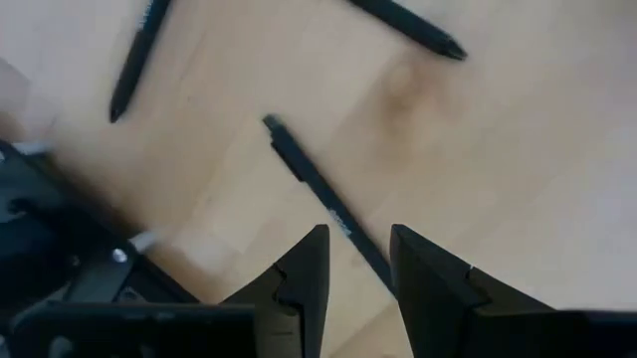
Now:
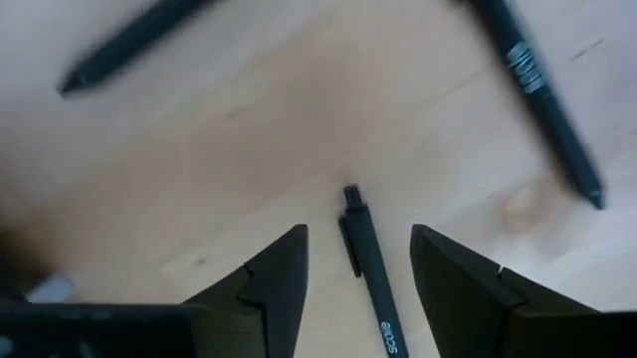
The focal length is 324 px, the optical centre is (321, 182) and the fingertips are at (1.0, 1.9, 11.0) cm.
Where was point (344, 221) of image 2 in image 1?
[275, 144]
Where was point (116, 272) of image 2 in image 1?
[173, 220]
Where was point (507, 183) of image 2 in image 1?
[382, 68]
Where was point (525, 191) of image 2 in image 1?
[400, 69]
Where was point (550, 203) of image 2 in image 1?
[424, 71]
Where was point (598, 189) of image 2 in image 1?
[447, 37]
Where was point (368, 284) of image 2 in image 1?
[311, 187]
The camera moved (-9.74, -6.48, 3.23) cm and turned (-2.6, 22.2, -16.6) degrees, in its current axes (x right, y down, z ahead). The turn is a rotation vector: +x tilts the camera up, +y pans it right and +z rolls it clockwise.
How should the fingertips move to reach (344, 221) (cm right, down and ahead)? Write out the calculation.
Same point in image 1: (275, 144)
Lens distortion: small
Corrected for the turn = (275, 144) rotated by (2.6, -22.2, 16.6) degrees = (151, 89)
Parallax in x = 151 − 344 = -193 px
Pixels from centre = 151 − 321 = -170 px
Depth = (focal length × move right − pixels from centre × move ahead) ÷ parallax = (324 × (-9.74) − (-170) × 3.23) ÷ (-193) = (-3155.76 − (-549.1)) ÷ (-193) = -2606.66 ÷ (-193) = 13.5 cm
Right of the camera = (x − centre x) × depth ÷ focal length = (344 − 321) × 13.5 ÷ 324 = 1.0 cm
Down from the camera = (y − centre y) × depth ÷ focal length = (221 − 182) × 13.5 ÷ 324 = 1.6 cm
From the fingertips = (right, down, depth) − fingertips = (1.0, 1.6, 13.5) − (1.0, 1.9, 11.0) = (0.0, -0.3, 2.5) cm
Would the fingertips close on that exact spot? no
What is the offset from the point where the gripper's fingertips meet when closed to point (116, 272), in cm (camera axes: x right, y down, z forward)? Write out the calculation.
Same point in image 1: (173, 220)
Lens distortion: small
Corrected for the turn = (173, 220) rotated by (2.6, -22.2, 16.6) degrees = (-26, 135)
Parallax in x = -26 − 116 = -142 px
Pixels from centre = -26 − 321 = -347 px
Depth = (focal length × move right − pixels from centre × move ahead) ÷ parallax = (324 × (-9.74) − (-347) × 3.23) ÷ (-142) = (-3155.76 − (-1120.81)) ÷ (-142) = -2034.95 ÷ (-142) = 14.3 cm
Right of the camera = (x − centre x) × depth ÷ focal length = (116 − 321) × 14.3 ÷ 324 = -9.0 cm
Down from the camera = (y − centre y) × depth ÷ focal length = (272 − 182) × 14.3 ÷ 324 = 4.0 cm
From the fingertips = (right, down, depth) − fingertips = (-9.0, 4.0, 14.3) − (1.0, 1.9, 11.0) = (-10.0, 2.1, 3.3) cm
Would the fingertips close on that exact spot? no
